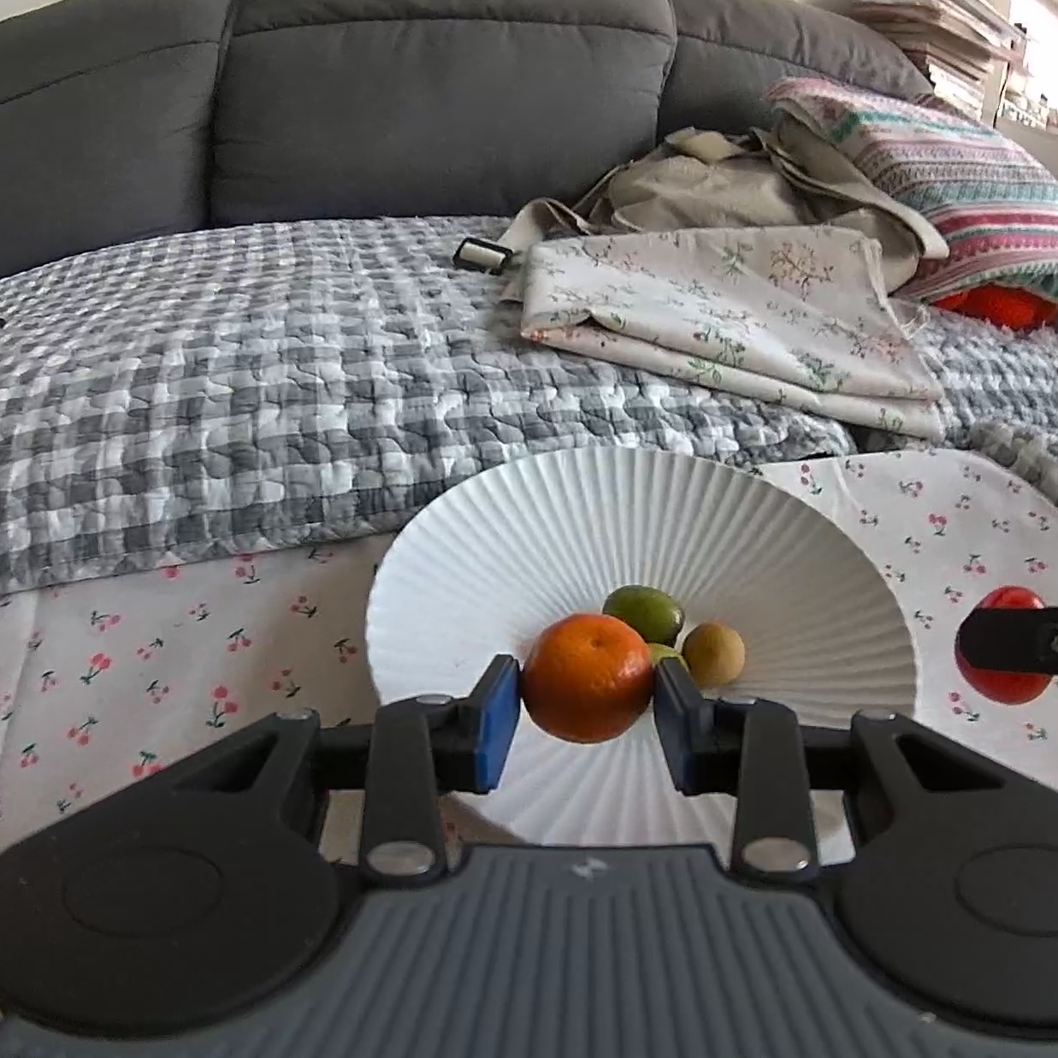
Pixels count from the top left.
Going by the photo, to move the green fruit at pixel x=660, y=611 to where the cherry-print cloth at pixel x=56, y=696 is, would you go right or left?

Left.

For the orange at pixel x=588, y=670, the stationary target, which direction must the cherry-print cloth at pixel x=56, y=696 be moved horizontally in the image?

Right.

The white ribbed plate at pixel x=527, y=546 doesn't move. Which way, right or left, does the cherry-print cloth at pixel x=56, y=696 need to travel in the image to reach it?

Right.

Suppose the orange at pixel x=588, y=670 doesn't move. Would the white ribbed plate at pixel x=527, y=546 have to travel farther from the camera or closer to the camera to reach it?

Closer.

